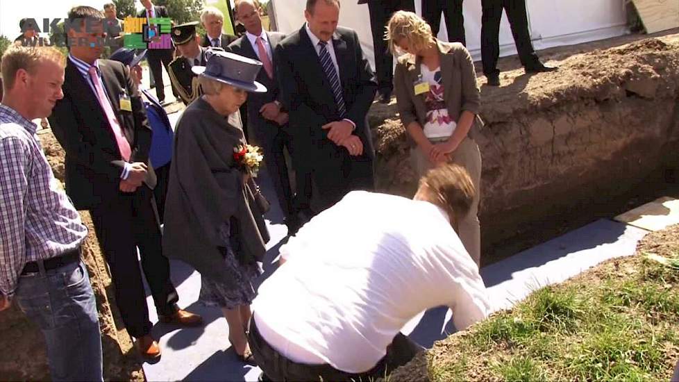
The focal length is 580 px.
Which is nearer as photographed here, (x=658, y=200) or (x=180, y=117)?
(x=180, y=117)

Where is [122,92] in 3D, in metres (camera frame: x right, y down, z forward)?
(-1.30, -0.59, 3.50)

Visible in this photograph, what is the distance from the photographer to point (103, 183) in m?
3.37

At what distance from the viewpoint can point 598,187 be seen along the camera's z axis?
20.1ft

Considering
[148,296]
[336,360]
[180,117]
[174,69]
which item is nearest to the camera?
[336,360]

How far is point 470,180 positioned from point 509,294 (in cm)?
183

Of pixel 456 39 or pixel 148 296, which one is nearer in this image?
pixel 148 296

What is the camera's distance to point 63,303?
8.14 ft

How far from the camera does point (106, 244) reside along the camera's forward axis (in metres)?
3.43

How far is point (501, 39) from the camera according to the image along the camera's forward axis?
7.95 meters

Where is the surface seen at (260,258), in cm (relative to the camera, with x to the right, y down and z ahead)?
(-44, 37, 326)

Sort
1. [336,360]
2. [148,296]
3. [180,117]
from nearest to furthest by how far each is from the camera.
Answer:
[336,360] → [180,117] → [148,296]

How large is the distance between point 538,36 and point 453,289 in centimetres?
685

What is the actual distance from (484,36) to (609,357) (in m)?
4.12

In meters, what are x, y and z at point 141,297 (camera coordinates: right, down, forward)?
(-1.19, 0.64, 3.52)

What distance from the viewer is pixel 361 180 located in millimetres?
4230

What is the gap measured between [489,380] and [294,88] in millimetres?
2416

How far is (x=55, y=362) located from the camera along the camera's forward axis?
8.37 feet

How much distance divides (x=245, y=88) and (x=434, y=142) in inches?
56.6

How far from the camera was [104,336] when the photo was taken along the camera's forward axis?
335 centimetres

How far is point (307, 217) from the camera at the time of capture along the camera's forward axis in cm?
460

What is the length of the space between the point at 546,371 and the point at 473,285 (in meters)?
0.42
